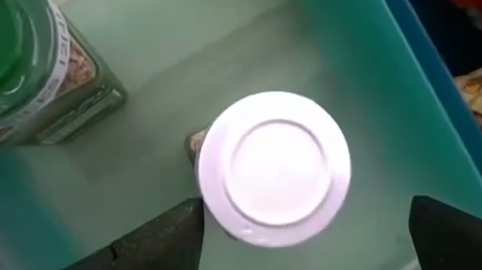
Prompt: Scanning this image left to right, as in English, would you reach the green-lidded jar before or after the centre?
Response: Before.

Prompt: Turn the image a quarter turn anticlockwise: which of the green-lidded jar or the white lid is then nearer the right-hand edge?
Response: The white lid.

Prompt: Which way would a fan aimed from the white lid at the green-lidded jar push the air, left or right as seen by the camera?
Response: Left.

